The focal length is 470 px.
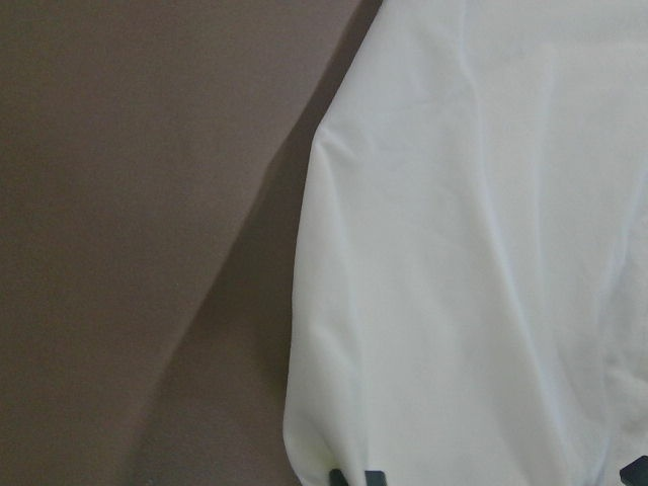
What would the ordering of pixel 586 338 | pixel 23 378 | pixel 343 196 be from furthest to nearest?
pixel 586 338 → pixel 343 196 → pixel 23 378

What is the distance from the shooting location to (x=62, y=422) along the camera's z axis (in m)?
0.157

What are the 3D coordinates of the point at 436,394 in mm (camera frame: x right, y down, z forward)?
(55, 72, 230)

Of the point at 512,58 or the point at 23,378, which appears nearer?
the point at 23,378

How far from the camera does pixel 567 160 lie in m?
0.286

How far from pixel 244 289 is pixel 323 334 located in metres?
0.040

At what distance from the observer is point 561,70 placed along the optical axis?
0.286 m

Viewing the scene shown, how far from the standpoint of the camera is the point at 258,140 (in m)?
0.193

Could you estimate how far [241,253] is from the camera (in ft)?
0.617

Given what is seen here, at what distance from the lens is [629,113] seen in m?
0.319

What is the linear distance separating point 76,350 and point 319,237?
0.316 ft

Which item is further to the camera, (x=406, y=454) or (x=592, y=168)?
(x=592, y=168)

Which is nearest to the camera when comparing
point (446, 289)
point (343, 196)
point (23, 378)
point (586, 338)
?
point (23, 378)

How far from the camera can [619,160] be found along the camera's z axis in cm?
31.1

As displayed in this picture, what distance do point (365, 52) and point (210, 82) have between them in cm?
7.6

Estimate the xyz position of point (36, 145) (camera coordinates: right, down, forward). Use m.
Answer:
(-0.095, -0.033, 0.156)

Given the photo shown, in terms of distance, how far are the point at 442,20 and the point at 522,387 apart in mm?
197

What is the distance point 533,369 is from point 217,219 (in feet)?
0.617

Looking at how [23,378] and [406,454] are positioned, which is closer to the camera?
[23,378]

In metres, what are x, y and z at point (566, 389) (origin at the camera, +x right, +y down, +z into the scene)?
(0.143, 0.085, 0.277)

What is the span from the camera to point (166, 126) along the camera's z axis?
0.176 meters

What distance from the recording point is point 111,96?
6.58 inches

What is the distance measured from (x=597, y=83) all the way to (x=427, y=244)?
180mm
